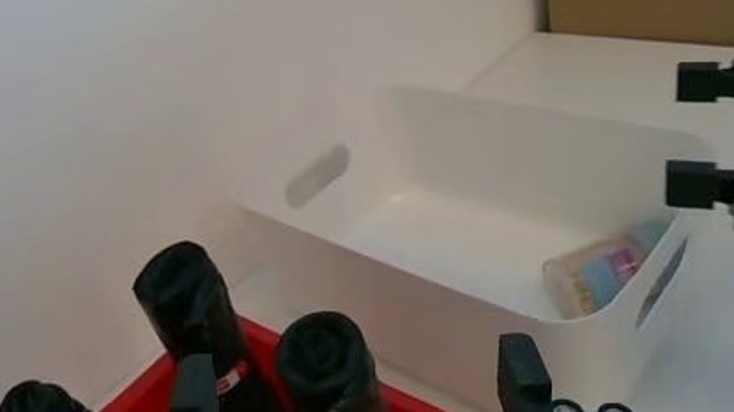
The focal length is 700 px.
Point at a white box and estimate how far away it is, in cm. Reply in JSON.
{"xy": [414, 214], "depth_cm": 62.6}
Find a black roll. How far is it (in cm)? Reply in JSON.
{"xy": [328, 368], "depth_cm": 29.2}
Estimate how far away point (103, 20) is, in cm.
47.8
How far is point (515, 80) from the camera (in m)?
0.813
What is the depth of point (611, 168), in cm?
49.9
